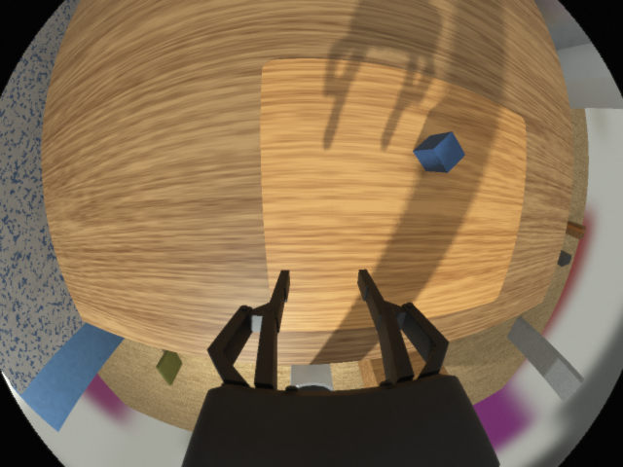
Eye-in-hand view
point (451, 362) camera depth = 177.0 cm.
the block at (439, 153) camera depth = 18.7 cm.
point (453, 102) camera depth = 21.0 cm.
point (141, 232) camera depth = 25.1 cm.
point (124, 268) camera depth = 26.8 cm.
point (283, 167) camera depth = 23.4 cm.
